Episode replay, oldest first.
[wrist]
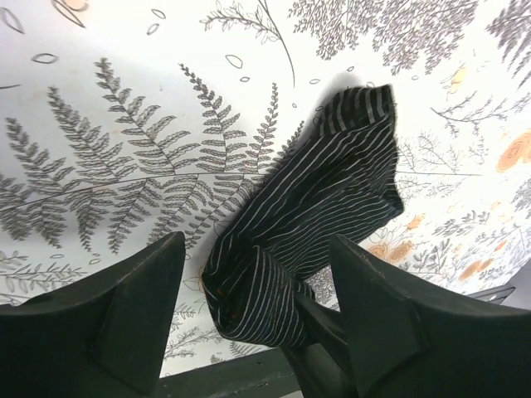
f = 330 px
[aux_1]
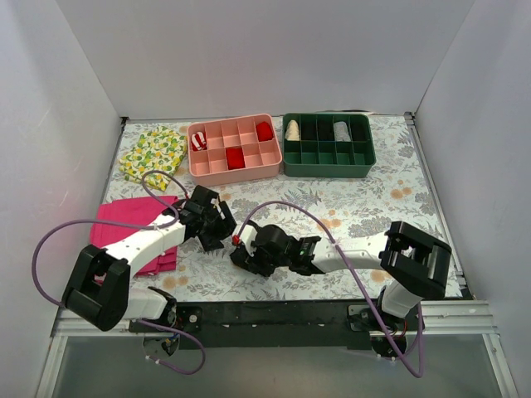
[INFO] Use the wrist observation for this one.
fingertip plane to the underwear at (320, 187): 4.5 centimetres.
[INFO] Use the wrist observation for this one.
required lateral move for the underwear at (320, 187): Right.
